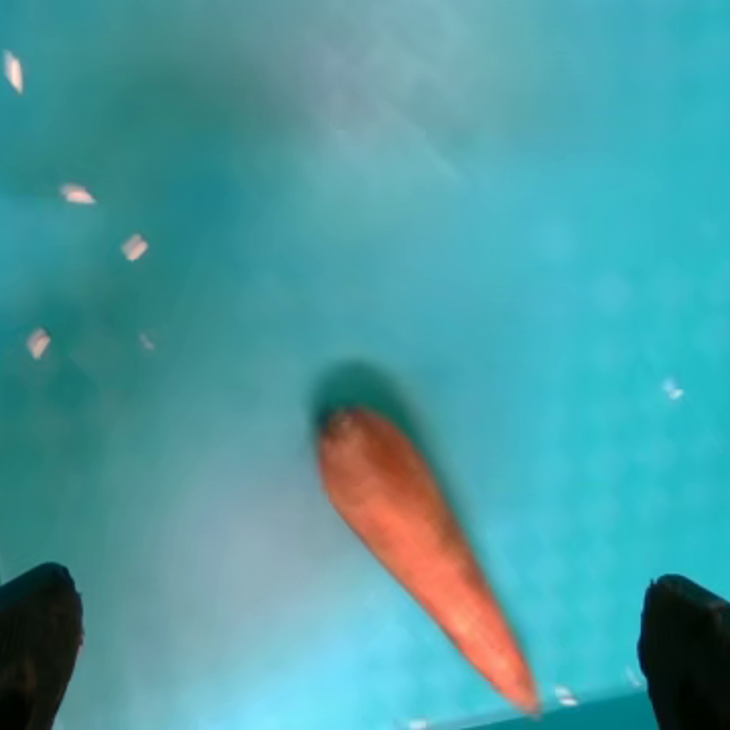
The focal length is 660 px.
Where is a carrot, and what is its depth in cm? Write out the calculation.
Pixel: (382, 487)
Edge pixels: (404, 586), (466, 540)
Apparent size = √((466 - 404)² + (586 - 540)²) = 77 px
Real size ≈ 2.2 cm
Distance = focal length · real size / apparent size = 660 · 2.2 / 77 = 18.9 cm
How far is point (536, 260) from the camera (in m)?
0.182
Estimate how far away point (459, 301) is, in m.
0.182
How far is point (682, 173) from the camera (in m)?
0.182
